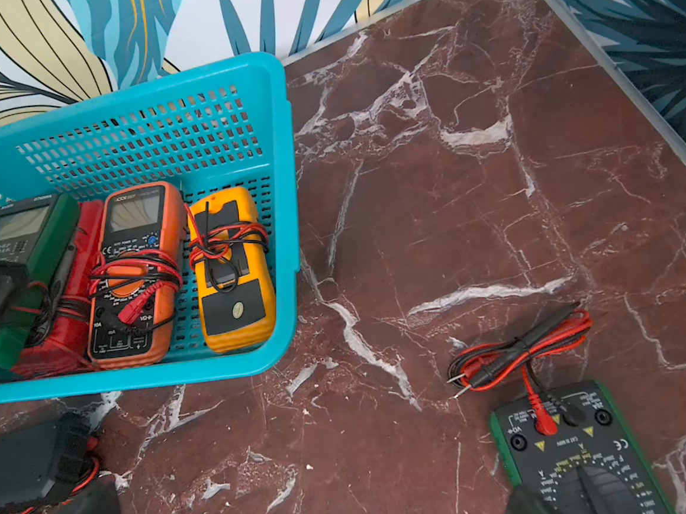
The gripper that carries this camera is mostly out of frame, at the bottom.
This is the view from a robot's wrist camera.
Which way is the teal basket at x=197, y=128 from the fingertips, left or right, and how far (centimeters)? 11.3 centimetres left
Is the gripper going to be short of the teal basket even after moving 60 centimetres in the direction it points? no
what's the side-to-side gap from the fingers to the small yellow multimeter at x=225, y=229
(in centimeters) 7.6 centimetres left
How far to the left or right of where the gripper is pointing is the green multimeter at x=28, y=234 (centimeters)? 25.8 centimetres left
In the wrist image, what vertical offset does the teal basket have from the end effector's pointing axis (centimeters)? 3.3 centimetres up
How much further along its pointing direction must the tool tip go to reach the level of the small yellow multimeter at x=225, y=229 (centimeters)? about 28.6 centimetres
Should the TCP slide left or right to align with the orange multimeter at x=134, y=281? left
